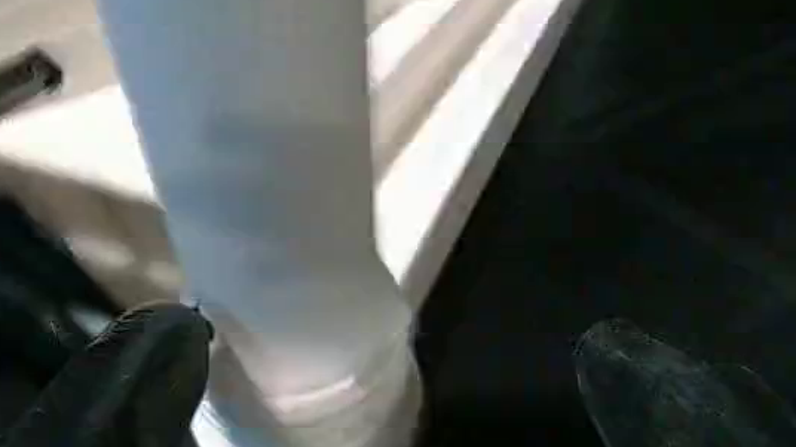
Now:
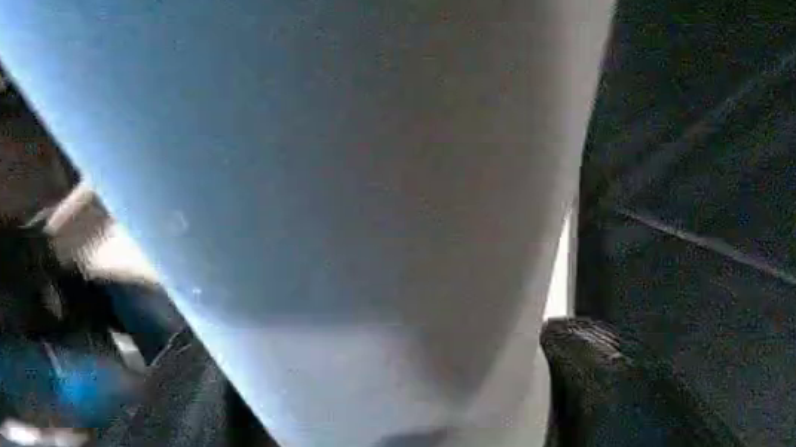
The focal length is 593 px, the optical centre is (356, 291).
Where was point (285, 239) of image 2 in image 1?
out of view
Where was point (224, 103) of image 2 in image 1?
out of view
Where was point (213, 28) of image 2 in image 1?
out of view
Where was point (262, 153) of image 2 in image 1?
out of view
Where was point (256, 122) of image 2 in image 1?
out of view
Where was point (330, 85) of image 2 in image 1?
out of view
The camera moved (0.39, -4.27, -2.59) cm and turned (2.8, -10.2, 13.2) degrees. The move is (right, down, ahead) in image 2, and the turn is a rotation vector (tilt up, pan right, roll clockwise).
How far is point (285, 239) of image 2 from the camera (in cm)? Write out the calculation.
Same point in image 1: out of view, so can't triangulate
Depth ~ 4.7 cm
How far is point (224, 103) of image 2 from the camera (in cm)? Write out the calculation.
Same point in image 1: out of view, so can't triangulate
Depth ~ 3.8 cm
